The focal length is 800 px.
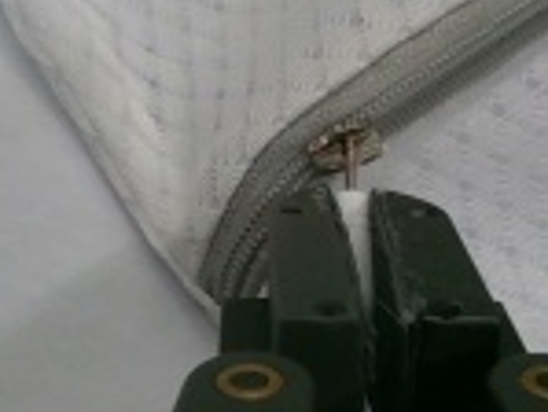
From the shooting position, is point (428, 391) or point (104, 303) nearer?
point (428, 391)

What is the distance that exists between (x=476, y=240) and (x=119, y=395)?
0.065 m

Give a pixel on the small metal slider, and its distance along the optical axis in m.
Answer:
[340,148], 0.127 m

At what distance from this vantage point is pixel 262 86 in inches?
5.20

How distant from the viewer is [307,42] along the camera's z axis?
0.140 meters

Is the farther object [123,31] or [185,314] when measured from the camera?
[123,31]

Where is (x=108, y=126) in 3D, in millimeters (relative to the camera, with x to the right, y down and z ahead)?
(-27, -13, 132)

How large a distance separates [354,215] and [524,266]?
43 millimetres

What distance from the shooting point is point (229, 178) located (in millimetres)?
120

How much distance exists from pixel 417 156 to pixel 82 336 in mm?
66

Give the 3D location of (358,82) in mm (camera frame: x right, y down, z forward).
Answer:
(14, -20, 131)

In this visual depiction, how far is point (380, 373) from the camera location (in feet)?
0.295

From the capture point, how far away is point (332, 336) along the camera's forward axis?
0.080 meters

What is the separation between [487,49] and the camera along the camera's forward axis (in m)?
0.153

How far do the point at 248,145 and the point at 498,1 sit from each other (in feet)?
0.209

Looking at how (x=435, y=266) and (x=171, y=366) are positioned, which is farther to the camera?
(x=171, y=366)

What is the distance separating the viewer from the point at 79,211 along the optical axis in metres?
0.129

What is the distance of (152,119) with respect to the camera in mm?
129
